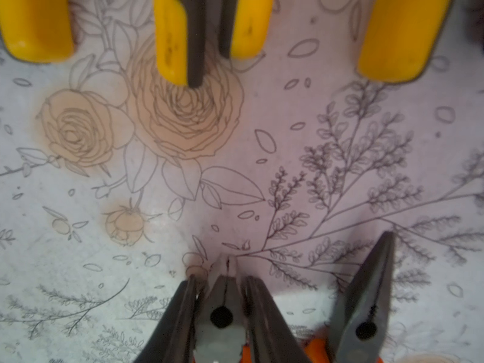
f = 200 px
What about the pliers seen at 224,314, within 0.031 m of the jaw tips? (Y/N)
Y

